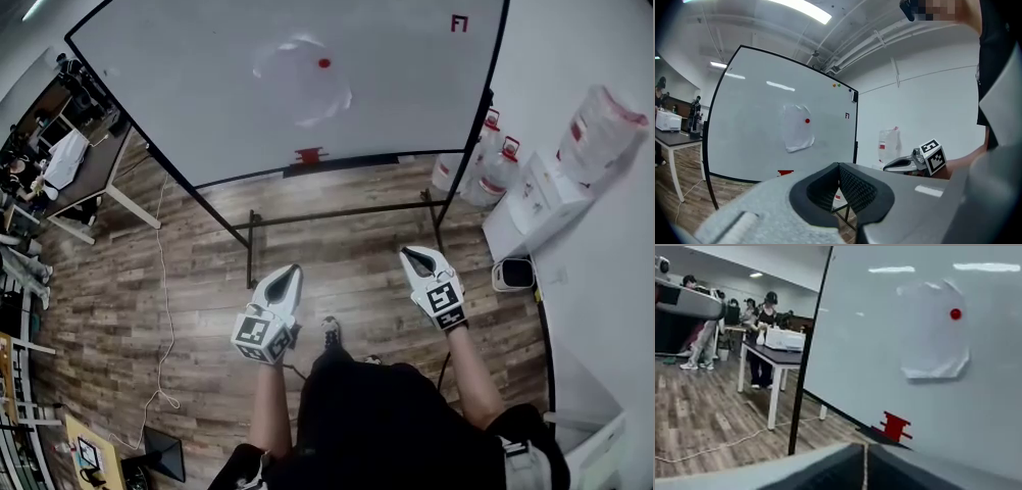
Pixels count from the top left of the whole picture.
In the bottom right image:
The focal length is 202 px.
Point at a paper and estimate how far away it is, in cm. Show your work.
Position in the image: (936, 345)
Opposite edges: (900, 331), (968, 328)
Size in the image = √((968 - 900)² + (331 - 328)²) = 68 px
Actual size ≈ 21.4 cm
Depth = focal length × actual size / size in the image = 202 × 21.4 / 68 = 63.6 cm
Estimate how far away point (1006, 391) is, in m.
0.45
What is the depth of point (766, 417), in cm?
223.9
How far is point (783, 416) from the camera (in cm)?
237.5
